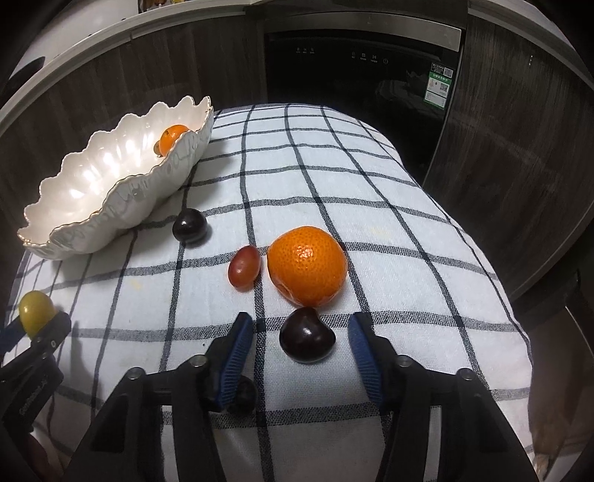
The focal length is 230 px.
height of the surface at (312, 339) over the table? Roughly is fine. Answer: 2 centimetres
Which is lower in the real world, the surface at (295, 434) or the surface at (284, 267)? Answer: the surface at (295, 434)
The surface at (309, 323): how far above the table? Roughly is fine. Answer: 2 centimetres
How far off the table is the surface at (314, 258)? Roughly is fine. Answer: 4 centimetres
